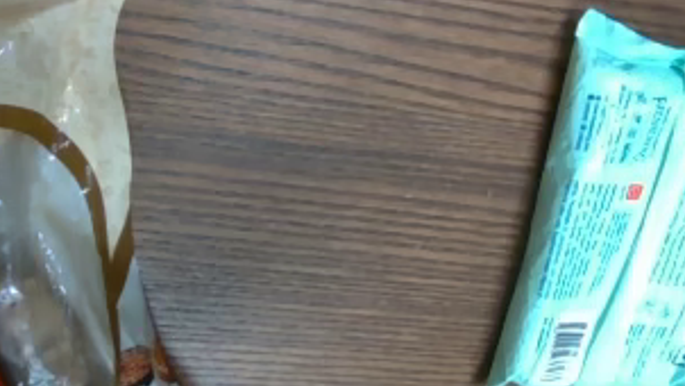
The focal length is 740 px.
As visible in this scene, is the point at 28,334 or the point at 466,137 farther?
the point at 466,137

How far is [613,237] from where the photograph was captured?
0.804 ft

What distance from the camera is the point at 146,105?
0.702 ft

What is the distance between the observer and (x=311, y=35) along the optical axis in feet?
0.729

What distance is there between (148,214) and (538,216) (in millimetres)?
126

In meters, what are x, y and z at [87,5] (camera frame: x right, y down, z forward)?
(-0.066, -0.048, 0.189)

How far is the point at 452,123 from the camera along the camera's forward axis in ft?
0.796

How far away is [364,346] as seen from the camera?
0.843 feet

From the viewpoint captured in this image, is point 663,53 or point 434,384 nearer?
point 663,53

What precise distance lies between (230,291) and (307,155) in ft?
0.166

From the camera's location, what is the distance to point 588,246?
24.5cm

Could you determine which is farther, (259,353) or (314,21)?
(259,353)

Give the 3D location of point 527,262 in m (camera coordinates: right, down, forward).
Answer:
(0.061, 0.024, 0.253)

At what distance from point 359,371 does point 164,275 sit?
7.8 cm

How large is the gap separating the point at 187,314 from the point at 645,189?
149 mm

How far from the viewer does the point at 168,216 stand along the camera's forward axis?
0.225 meters

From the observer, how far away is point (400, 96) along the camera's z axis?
0.235 metres
